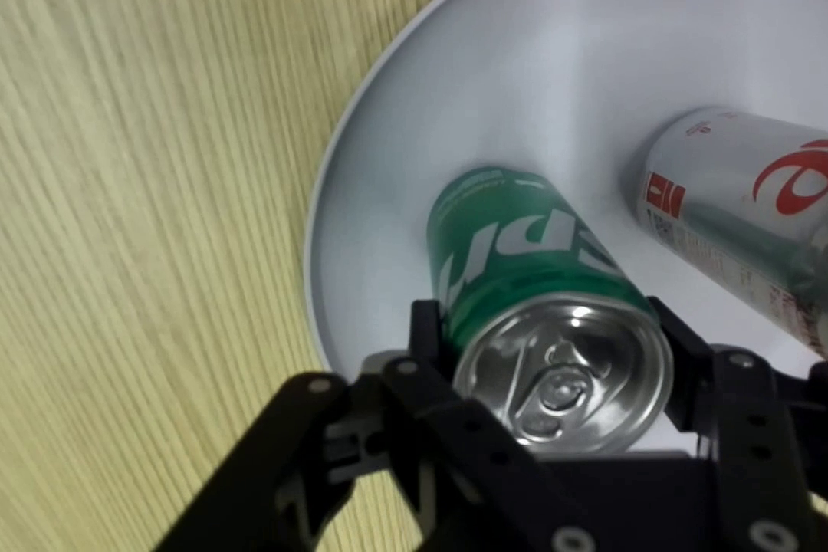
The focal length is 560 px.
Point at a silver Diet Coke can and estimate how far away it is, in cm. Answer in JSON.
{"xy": [777, 202], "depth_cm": 15.2}
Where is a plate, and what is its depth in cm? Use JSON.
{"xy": [539, 87], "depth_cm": 20.6}
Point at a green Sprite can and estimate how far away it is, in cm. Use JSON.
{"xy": [556, 340], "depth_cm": 13.6}
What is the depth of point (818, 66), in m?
0.212
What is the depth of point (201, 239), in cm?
21.9
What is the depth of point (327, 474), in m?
0.112
